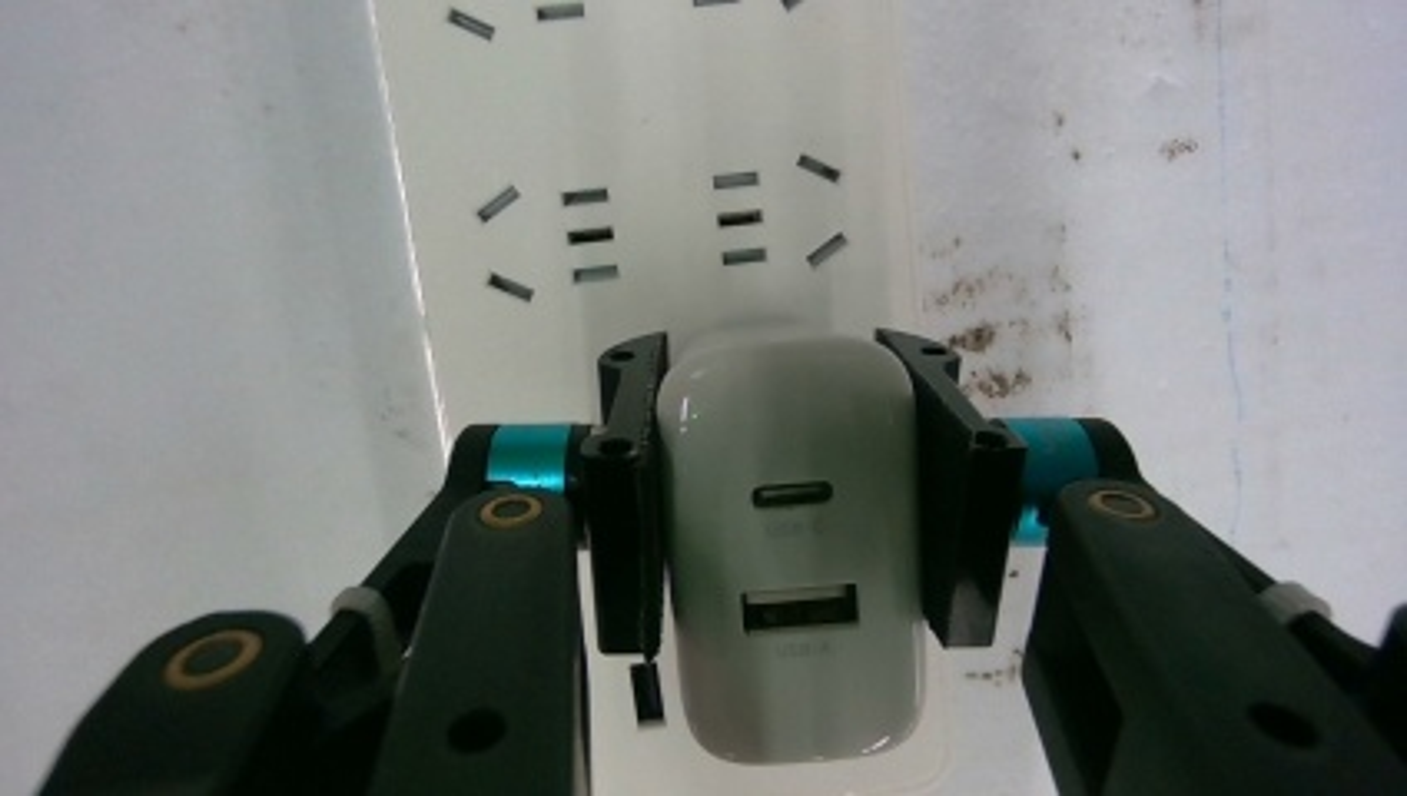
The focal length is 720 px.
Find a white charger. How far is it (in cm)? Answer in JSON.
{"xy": [794, 562], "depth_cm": 8.3}
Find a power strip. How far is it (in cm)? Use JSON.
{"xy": [648, 184], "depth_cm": 12.0}
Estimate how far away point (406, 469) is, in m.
0.150
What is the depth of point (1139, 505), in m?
0.073
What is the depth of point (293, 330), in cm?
14.5
